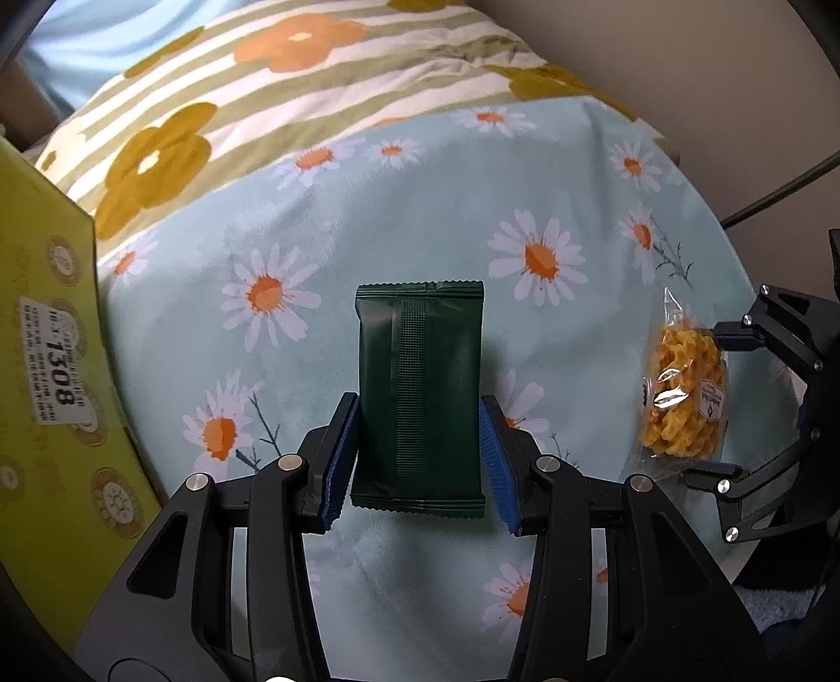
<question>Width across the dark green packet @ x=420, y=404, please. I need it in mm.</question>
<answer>44</answer>
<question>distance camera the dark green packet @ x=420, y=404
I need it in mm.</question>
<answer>114</answer>
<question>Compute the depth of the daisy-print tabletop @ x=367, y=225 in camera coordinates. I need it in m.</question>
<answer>0.166</answer>
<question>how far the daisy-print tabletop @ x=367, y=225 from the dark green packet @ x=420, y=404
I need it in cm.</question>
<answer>10.0</answer>
